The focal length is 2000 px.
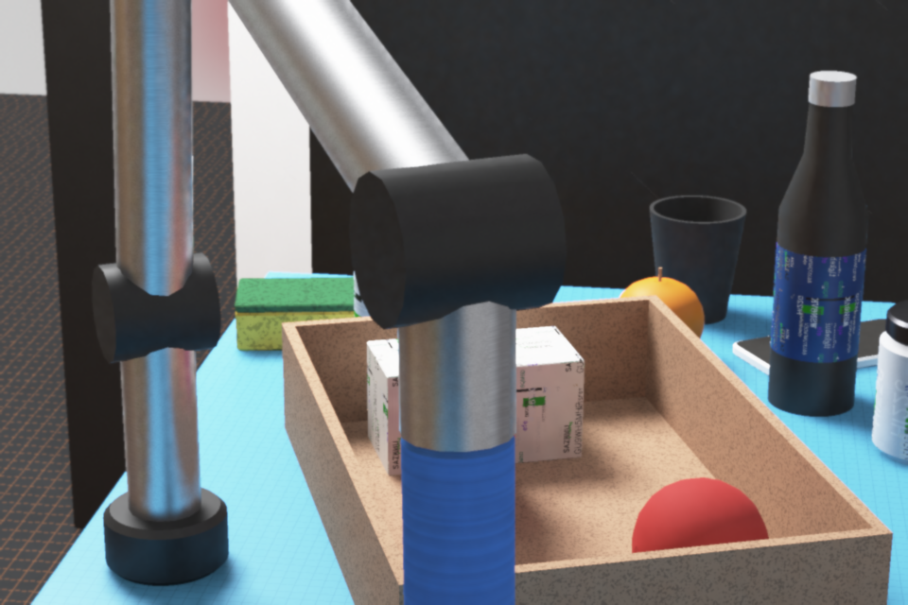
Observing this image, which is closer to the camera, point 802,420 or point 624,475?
point 624,475

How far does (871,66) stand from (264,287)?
23.46 inches

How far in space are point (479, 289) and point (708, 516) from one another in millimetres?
418

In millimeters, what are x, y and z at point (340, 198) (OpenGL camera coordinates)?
(-106, 97, -1862)

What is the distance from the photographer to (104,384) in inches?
125.67

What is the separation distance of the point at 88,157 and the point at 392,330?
1823mm

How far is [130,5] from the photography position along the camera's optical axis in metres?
1.02

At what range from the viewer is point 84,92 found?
3034mm

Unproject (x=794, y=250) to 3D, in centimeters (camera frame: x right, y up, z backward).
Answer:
(22.8, 3.5, -134.2)

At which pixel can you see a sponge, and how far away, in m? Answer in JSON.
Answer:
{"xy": [287, 305], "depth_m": 1.474}

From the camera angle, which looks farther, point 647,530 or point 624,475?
point 624,475

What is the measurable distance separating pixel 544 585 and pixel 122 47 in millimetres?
348

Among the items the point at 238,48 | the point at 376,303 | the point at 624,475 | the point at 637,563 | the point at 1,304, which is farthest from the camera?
the point at 1,304

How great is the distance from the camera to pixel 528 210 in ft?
2.21

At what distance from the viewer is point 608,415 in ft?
4.48

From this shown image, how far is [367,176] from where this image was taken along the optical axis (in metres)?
0.68

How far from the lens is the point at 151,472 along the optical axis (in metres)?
1.12

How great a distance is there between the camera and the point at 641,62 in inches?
70.08
